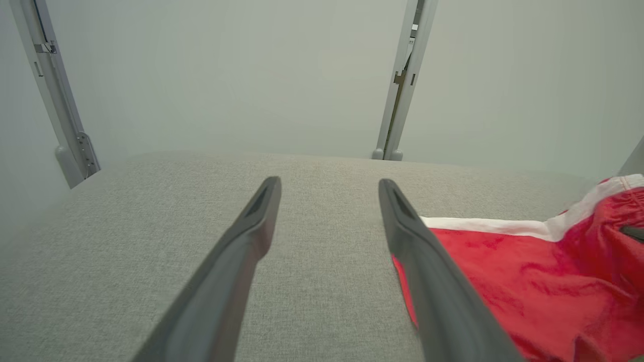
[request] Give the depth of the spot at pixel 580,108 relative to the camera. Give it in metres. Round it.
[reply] 0.84 m, roughly.
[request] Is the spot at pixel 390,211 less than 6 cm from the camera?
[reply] No.
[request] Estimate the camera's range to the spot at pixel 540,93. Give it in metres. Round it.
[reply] Somewhere near 0.80 m.
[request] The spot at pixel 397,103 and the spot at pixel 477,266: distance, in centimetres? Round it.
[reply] About 65 cm apart.
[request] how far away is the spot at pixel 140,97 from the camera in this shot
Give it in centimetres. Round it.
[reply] Close to 72 cm.
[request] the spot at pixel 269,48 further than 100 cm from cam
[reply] No.
